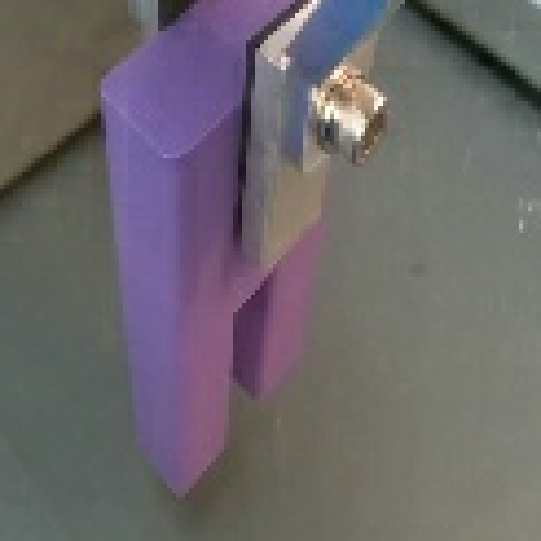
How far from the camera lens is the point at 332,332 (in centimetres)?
26.5

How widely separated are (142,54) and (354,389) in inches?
5.68

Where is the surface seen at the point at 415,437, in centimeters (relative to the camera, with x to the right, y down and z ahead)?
(5.0, 4.4, 24.8)

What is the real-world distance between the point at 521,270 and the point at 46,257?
7.46 inches

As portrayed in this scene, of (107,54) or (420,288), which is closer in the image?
(420,288)

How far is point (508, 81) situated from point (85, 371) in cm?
22.1

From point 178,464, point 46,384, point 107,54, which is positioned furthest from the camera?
point 107,54

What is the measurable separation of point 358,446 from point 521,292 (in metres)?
0.086

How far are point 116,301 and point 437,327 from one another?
12.3cm

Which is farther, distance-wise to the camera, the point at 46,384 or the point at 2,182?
the point at 2,182

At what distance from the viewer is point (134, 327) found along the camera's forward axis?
0.177 m

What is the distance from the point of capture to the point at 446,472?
24.2 cm

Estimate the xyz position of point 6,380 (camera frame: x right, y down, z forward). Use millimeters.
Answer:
(-97, 30, 243)

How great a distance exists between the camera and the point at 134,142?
0.436 ft

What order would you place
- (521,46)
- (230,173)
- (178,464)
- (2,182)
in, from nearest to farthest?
(230,173), (178,464), (2,182), (521,46)

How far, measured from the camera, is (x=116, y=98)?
133 mm

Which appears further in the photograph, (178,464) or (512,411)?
(512,411)

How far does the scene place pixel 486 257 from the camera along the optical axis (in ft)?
0.947

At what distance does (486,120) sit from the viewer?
0.326 metres

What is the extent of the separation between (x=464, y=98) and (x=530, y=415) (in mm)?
124

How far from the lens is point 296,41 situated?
12.4cm

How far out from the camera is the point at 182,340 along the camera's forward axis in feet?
0.544

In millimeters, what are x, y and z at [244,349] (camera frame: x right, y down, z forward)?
(-9, 19, 219)
